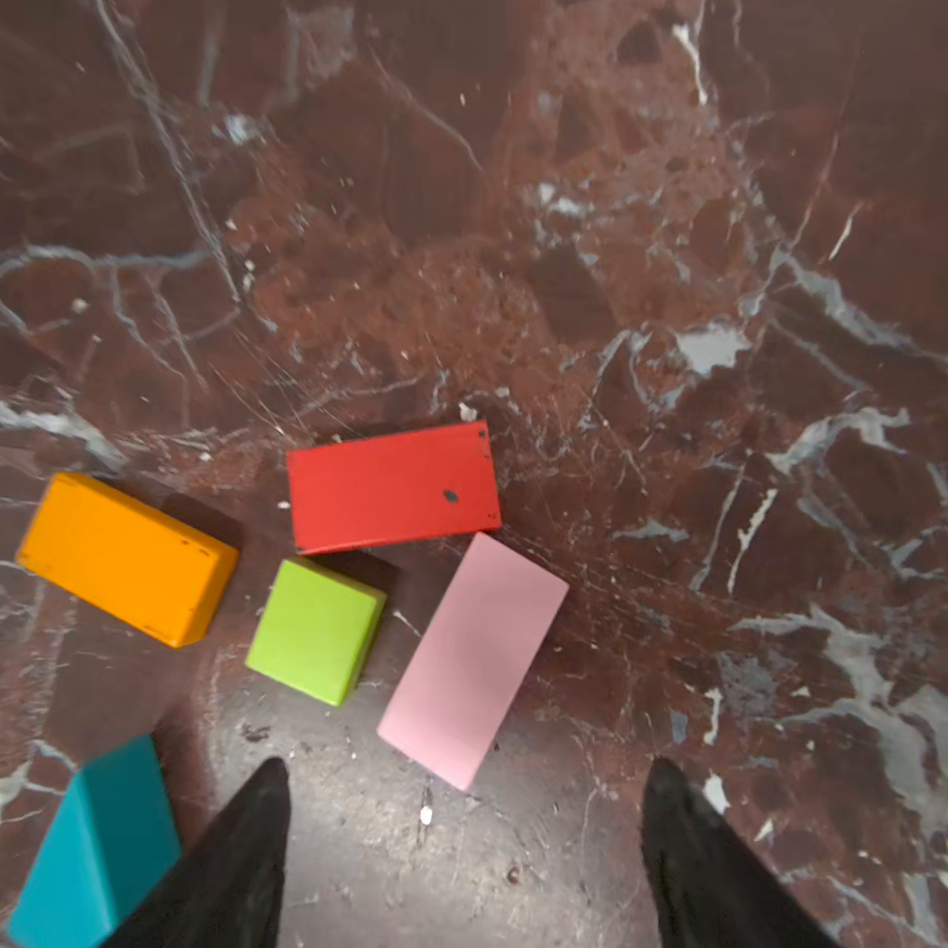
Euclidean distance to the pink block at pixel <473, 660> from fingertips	54 millimetres
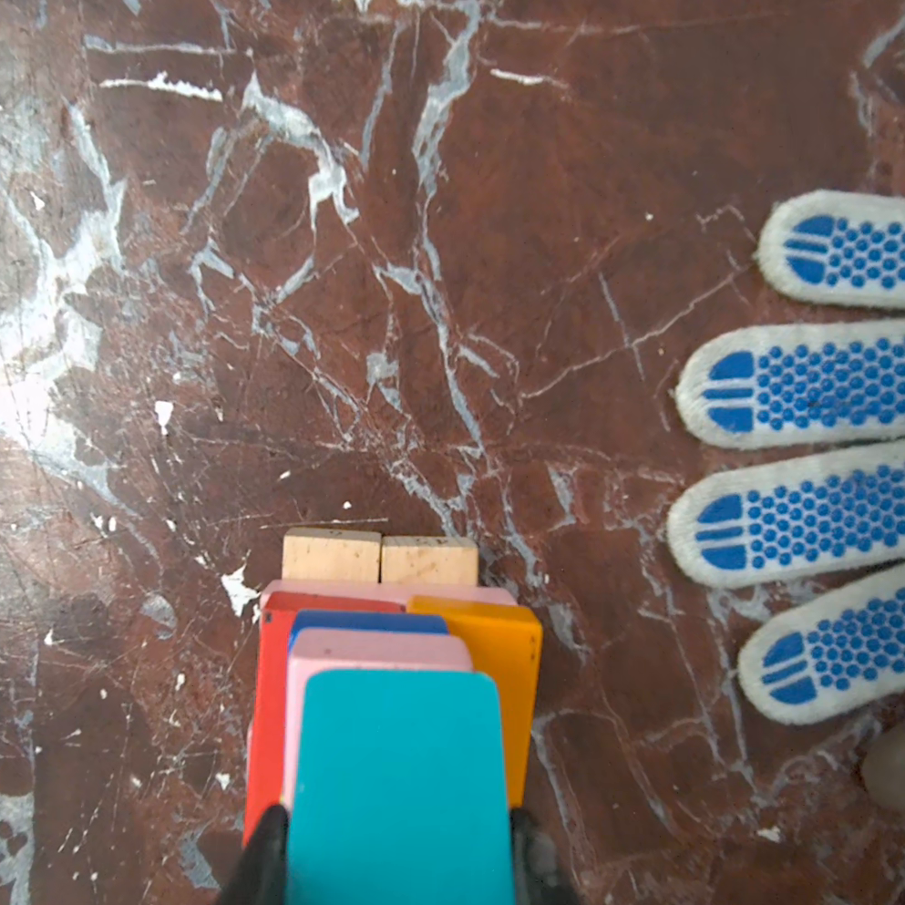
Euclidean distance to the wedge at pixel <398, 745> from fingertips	15 millimetres
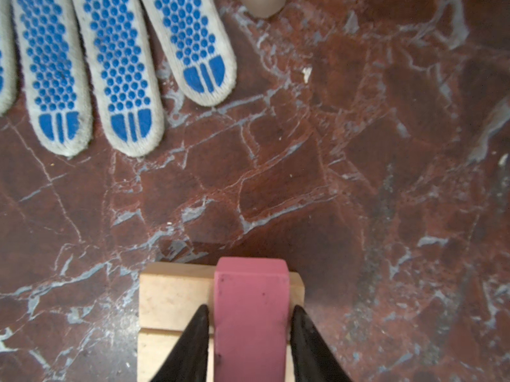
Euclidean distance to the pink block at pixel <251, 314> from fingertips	12 millimetres
